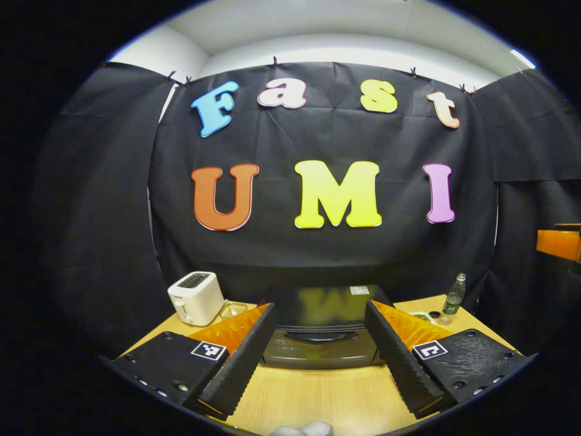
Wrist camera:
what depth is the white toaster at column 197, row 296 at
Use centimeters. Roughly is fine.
49
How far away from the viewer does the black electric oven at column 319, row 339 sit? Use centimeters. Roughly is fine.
28
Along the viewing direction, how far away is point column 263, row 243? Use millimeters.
705
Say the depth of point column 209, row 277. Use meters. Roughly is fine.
0.61
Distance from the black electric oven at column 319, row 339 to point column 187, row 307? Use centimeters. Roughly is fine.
43
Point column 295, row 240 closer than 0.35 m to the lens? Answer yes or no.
No
